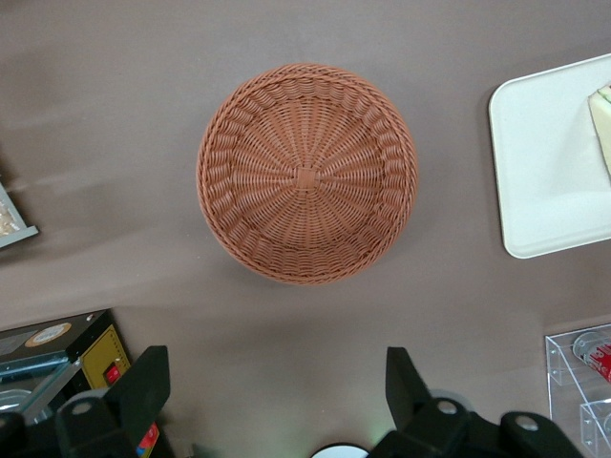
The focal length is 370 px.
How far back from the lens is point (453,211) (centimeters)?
Approximately 55.9 centimeters.
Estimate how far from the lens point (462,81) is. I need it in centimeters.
Approximately 50.6 centimeters.
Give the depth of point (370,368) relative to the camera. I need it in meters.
Point (370,368) sits about 0.639 meters away.
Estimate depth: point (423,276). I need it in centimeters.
58.9 centimeters or so.
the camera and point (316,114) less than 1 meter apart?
yes
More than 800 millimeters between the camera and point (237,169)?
no
